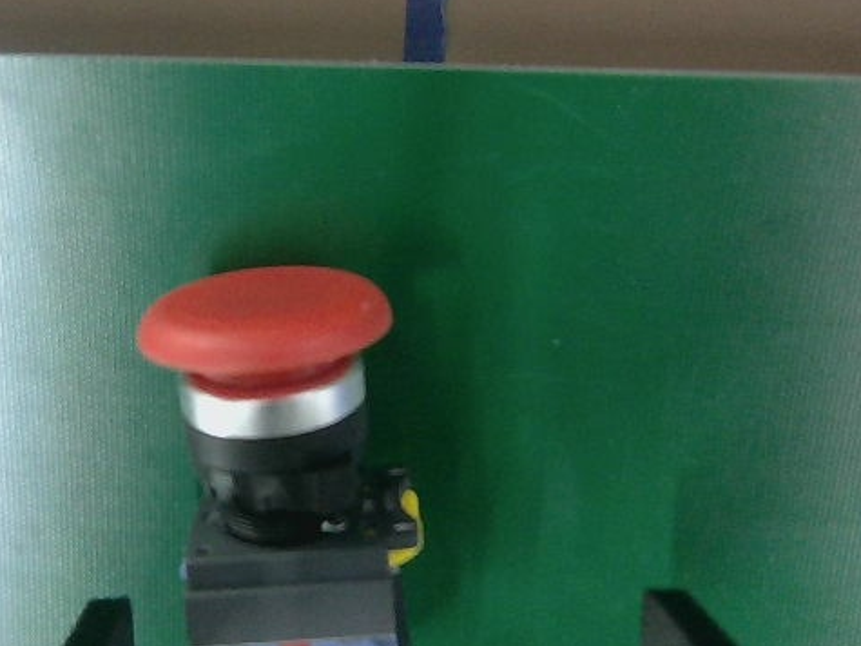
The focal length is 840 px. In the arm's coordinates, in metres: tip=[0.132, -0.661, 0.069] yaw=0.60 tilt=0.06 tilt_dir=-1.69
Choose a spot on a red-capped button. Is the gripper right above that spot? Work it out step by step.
Red-capped button: at (272, 325)
Spot straight below the gripper: (381, 612)
Gap right in the image ≈ -0.016 m
Gap up in the image ≈ 0.060 m
Image right, in the arm's axes = (cos(yaw), sin(yaw)) = (cos(0.60), sin(0.60)) = (0.825, 0.565)
Image up, in the arm's axes = (-sin(yaw), cos(yaw)) = (-0.565, 0.825)
Move = gap right · image right + gap up · image up = -0.016 · (0.825, 0.565) + 0.060 · (-0.565, 0.825) = (-0.047, 0.040) m
New position = tip + move = (0.132, -0.661) + (-0.047, 0.040) = (0.085, -0.621) m
Length of the move = √((-0.047)² + 0.040²) = 0.062 m
Lined up (within 0.02 m)? 0.062 ≥ 0.02, so no
